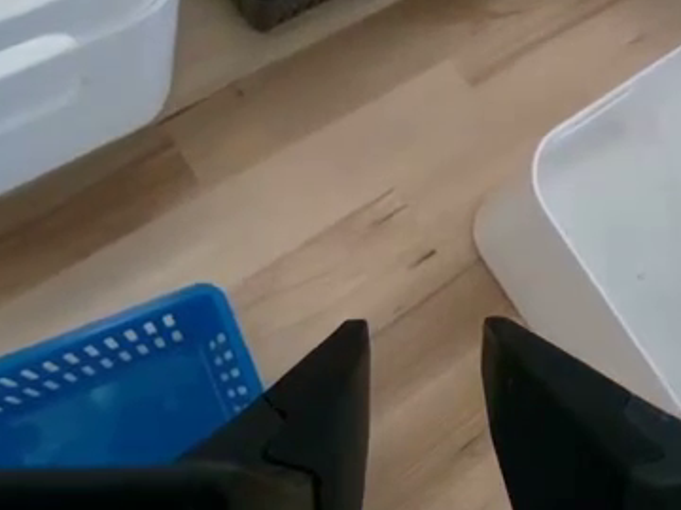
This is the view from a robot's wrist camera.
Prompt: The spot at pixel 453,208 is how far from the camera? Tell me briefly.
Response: The depth is 30.9 centimeters.

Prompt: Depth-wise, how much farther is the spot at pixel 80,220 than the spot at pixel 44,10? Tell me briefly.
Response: Close to 13.3 centimeters.

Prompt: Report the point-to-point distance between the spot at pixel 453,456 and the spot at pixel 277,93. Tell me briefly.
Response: My estimate is 19.3 centimeters.

